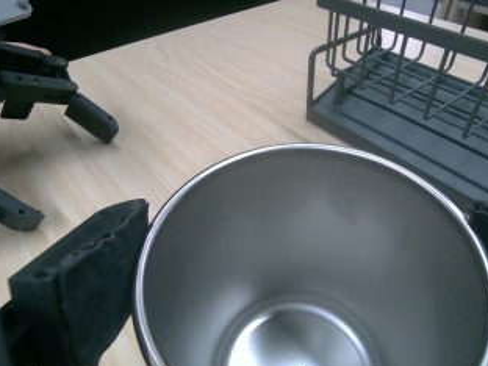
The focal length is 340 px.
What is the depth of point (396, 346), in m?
0.092
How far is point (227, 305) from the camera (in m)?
0.100
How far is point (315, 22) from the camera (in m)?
0.481
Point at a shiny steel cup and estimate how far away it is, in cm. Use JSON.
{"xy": [315, 274], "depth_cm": 11.2}
